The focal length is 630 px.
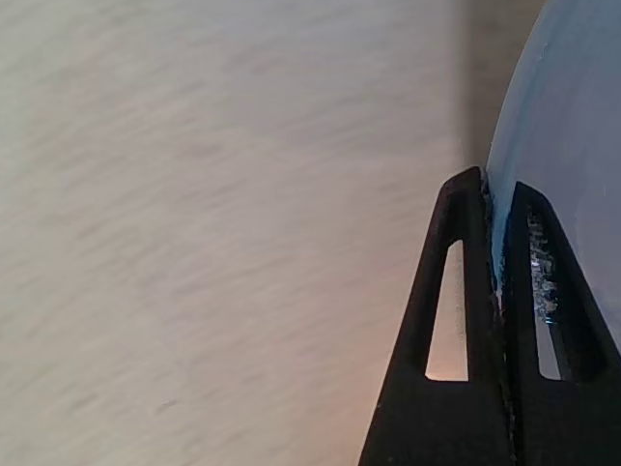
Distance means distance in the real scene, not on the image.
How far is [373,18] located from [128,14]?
0.297 ft

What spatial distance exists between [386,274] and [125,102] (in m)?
0.125

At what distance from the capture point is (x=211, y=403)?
26.9 cm

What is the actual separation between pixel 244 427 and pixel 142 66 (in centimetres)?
15.0

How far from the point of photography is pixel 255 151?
0.251m

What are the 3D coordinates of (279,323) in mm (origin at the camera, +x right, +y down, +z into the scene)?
(-12, 38, 271)

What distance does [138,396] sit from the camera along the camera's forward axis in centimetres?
26.0

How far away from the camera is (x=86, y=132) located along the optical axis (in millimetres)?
234

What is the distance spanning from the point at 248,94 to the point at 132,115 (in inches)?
1.63

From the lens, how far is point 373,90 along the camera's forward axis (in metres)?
0.258

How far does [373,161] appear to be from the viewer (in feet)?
0.869

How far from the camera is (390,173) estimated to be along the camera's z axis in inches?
10.57

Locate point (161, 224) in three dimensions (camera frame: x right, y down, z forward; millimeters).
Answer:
(-54, -3, 248)

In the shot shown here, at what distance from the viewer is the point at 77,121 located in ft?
0.763

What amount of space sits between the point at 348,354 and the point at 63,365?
4.39 inches

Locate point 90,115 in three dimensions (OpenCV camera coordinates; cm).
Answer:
(-7.4, -4.1, 23.3)

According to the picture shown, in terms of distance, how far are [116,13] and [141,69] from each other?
0.020 metres

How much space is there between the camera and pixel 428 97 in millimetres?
266
